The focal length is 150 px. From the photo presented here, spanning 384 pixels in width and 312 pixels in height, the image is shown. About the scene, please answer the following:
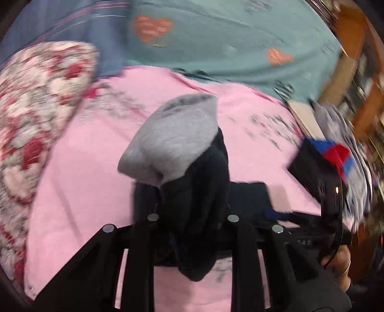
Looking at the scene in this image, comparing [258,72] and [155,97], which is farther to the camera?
[258,72]

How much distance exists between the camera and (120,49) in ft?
1.365

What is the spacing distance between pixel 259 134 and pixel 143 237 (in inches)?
19.90

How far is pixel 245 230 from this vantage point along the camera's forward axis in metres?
0.067

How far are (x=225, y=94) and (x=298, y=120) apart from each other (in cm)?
46.0

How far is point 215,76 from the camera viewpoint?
1.973 ft

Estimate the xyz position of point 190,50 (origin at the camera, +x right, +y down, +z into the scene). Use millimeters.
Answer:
(-3, -429, 512)

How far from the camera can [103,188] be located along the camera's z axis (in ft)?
0.837

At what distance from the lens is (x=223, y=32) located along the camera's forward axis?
0.446m

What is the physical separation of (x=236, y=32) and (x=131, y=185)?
670 mm

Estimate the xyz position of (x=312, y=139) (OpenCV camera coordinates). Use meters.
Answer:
(0.562, -0.061, 0.520)

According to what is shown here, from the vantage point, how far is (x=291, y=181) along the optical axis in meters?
0.379

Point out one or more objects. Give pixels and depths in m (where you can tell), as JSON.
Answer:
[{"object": "teal cover", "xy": [240, 41], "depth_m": 0.478}, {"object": "grey cuff", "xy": [172, 137]}]

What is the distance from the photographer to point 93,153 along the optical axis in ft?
0.961

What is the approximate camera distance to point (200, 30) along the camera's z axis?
43.5cm

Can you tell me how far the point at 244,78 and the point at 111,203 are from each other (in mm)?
734

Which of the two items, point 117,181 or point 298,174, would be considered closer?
point 117,181

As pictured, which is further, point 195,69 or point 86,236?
point 195,69
